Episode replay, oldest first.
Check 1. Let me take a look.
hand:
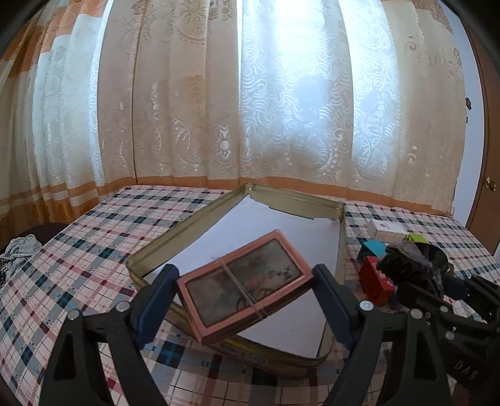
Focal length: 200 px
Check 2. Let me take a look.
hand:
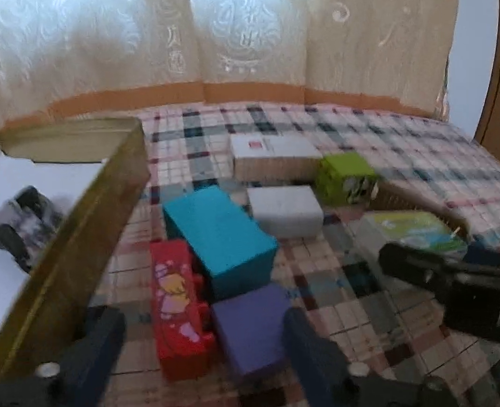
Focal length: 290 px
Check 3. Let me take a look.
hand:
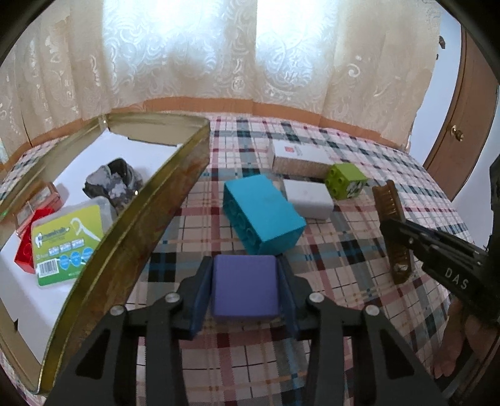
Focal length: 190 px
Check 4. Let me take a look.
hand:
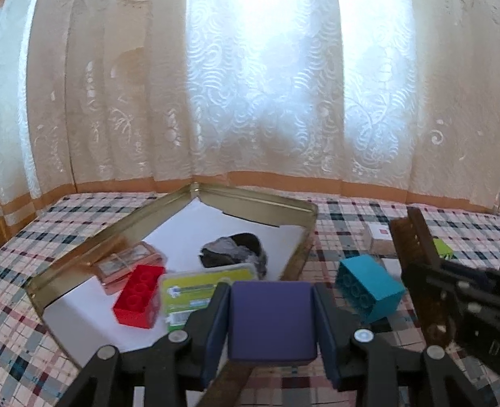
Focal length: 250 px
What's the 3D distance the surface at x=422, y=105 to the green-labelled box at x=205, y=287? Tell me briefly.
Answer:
Looks like 47.3 centimeters.
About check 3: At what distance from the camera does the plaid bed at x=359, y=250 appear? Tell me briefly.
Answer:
Maybe 16.0 centimeters.
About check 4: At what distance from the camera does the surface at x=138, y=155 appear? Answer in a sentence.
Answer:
The surface at x=138, y=155 sits about 45.4 centimeters away.
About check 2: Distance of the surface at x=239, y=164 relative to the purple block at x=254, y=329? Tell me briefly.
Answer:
14.0 centimeters or so.
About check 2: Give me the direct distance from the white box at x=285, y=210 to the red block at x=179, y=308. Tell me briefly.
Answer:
Roughly 9.7 centimeters in a straight line.
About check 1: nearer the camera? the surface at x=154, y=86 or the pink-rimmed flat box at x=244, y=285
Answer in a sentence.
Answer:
The pink-rimmed flat box at x=244, y=285 is the nearer one.
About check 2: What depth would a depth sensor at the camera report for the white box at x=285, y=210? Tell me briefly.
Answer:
18.4 centimeters.
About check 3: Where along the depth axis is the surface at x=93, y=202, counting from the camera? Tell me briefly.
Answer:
9.7 centimeters.
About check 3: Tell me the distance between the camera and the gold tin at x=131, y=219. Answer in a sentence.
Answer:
The depth is 10.1 centimeters.
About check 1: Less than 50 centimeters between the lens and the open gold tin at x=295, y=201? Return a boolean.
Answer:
True
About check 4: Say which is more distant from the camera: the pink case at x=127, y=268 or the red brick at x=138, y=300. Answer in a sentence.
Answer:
I think the pink case.
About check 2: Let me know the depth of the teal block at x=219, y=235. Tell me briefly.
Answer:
Somewhere near 14.8 centimeters.
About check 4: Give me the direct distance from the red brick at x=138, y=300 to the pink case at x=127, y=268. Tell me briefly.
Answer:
Close to 5.5 centimeters.
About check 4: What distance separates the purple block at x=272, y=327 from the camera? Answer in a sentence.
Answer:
It's roughly 9.5 centimeters from the lens.
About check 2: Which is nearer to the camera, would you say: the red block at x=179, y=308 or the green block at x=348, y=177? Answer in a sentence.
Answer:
The nearer one is the red block.
